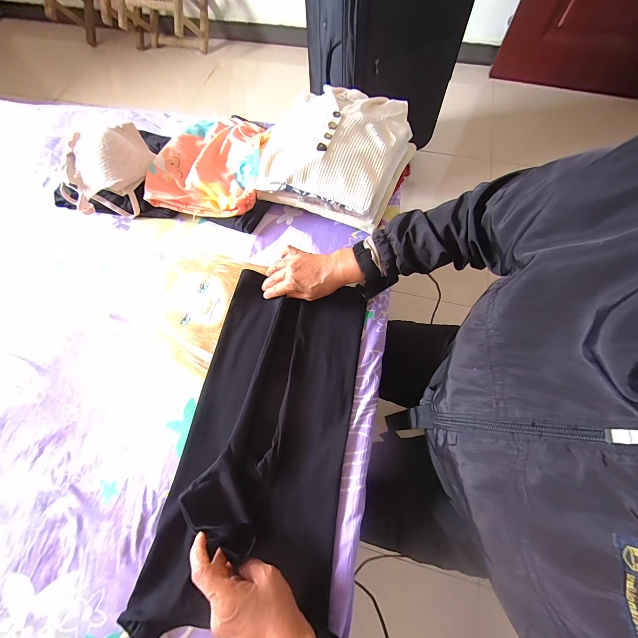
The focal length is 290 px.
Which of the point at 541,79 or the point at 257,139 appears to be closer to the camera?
the point at 257,139

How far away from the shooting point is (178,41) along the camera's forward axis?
1.640m

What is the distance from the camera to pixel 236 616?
0.908 feet

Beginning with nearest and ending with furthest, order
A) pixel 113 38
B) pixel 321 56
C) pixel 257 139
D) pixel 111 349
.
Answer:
pixel 111 349 → pixel 257 139 → pixel 321 56 → pixel 113 38

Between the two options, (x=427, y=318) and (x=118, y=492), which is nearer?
(x=118, y=492)

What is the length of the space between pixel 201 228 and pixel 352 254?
13.57 inches

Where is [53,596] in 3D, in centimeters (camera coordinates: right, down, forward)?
(-34.1, 35.7, 36.6)

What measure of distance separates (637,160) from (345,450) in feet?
1.374

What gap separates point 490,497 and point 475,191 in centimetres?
33.3

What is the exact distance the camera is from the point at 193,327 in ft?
1.669

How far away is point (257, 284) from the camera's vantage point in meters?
0.544

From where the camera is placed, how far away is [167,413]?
0.454m

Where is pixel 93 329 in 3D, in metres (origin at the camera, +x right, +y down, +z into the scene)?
(-0.401, 0.019, 0.506)

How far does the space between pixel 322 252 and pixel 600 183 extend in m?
0.426

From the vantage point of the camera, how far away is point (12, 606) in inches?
14.22

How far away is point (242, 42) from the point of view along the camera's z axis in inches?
66.68

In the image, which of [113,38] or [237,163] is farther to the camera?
[113,38]

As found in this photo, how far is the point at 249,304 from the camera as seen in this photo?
533 millimetres

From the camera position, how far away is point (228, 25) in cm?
166.8

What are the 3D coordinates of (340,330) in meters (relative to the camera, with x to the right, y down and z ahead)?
(0.038, 0.020, 0.495)

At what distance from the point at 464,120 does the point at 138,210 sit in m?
1.658

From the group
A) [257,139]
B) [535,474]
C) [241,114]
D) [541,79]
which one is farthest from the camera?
[241,114]

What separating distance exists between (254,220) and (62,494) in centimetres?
54.8
